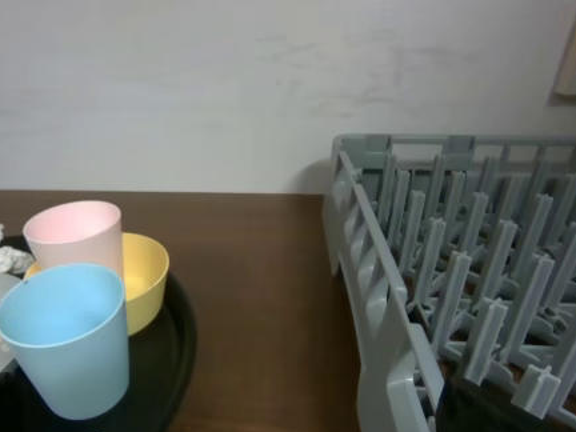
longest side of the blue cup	4.0 inches
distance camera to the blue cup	11.9 inches
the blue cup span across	2.7 inches
